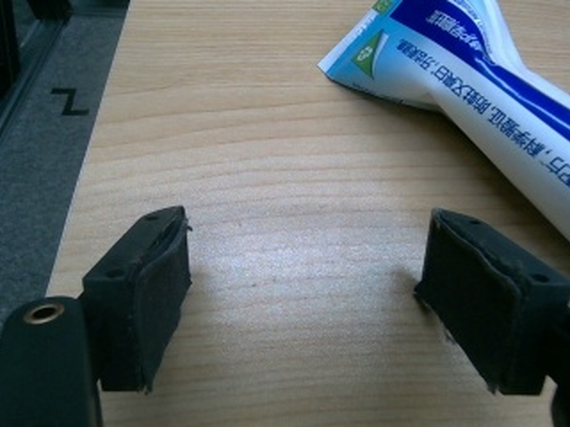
Compared with pixel x=567, y=376, is the toothpaste tube near x=517, y=116 farther from the camera?
=> Yes
Which of these is closer to the viewer: pixel x=157, y=308 or pixel x=100, y=57?
=> pixel x=157, y=308
Relative to the camera, is pixel x=342, y=120 nearer than pixel x=467, y=342?
=> No
Going by depth from the camera, is pixel x=155, y=54 the nearer one relative to pixel x=517, y=193?
=> No
Between the toothpaste tube near x=517, y=116 and pixel x=467, y=342, what's the distance? Report lengths in mm.
=> 55
